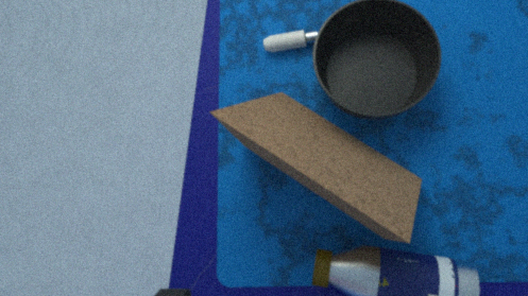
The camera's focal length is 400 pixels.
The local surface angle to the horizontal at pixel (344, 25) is 75°.
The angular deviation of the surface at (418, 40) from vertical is 15°.
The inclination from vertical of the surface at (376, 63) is 90°.
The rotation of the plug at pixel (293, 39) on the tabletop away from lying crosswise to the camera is 7°.
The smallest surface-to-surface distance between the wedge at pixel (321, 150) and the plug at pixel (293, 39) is 4 centimeters.
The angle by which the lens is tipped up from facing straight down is 15°.
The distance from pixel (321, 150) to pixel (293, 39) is 13 centimeters.
